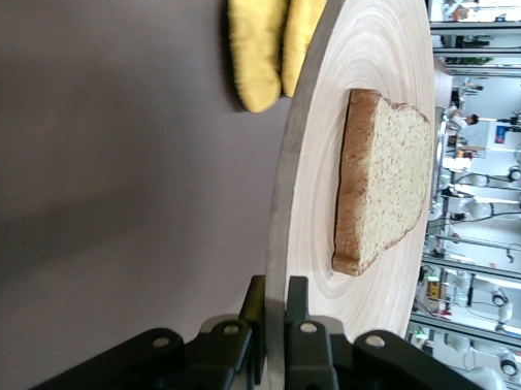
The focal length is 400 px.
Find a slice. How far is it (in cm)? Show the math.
Pixel: (388, 137)
Opposite edges: (375, 259), (392, 104)
Apparent size = √((392 - 375)² + (259 - 104)²) = 156 px
Physical size ≈ 10.1 cm
Depth = focal length · physical size / apparent size = 400 · 10.1 / 156 = 25.9 cm
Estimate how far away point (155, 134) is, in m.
0.320
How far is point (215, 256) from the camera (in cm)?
41.8
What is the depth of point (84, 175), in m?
0.263
